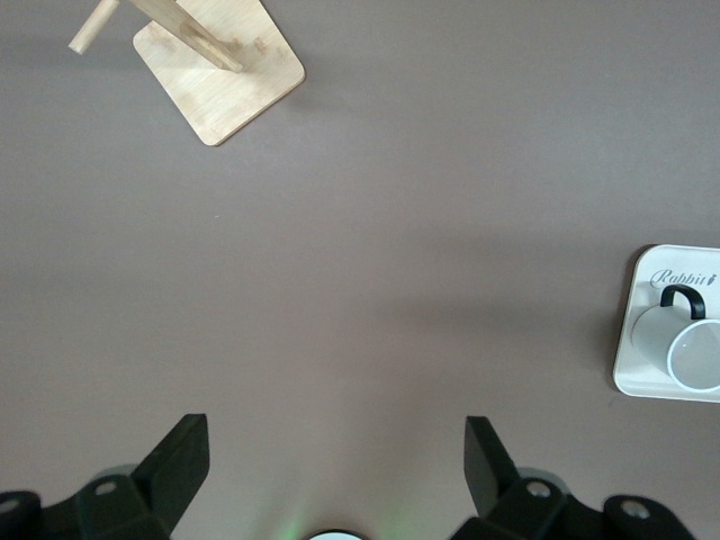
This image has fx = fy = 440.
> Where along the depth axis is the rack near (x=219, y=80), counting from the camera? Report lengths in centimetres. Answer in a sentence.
It's about 54.7 cm away.
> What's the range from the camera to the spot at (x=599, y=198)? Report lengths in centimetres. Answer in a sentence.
Its depth is about 57.7 cm.
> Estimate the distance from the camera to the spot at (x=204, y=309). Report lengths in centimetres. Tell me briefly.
Roughly 61.9 cm from the viewpoint.
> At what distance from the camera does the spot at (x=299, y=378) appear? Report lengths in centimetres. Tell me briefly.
Maybe 63.7 cm.
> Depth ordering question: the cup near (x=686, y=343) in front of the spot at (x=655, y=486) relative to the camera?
Yep.
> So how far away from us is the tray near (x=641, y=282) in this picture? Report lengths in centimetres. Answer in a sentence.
It's roughly 59.5 cm from the lens.
